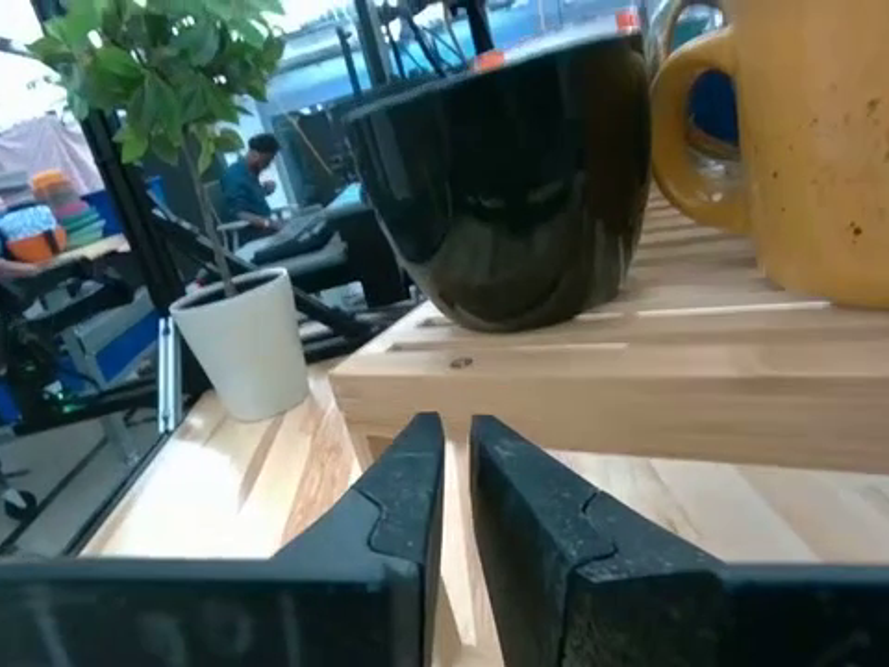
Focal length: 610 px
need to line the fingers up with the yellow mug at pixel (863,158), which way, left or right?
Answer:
Right
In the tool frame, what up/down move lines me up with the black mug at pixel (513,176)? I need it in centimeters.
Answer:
Up: 3.7cm
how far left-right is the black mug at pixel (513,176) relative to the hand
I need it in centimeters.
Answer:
Right: 2.4cm
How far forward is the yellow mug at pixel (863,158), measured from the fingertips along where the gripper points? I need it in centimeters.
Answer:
6.7cm
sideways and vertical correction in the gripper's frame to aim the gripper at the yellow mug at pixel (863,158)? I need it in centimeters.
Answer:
Right: 10.8cm and up: 4.6cm
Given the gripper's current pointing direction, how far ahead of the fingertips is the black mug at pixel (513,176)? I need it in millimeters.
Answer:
101mm
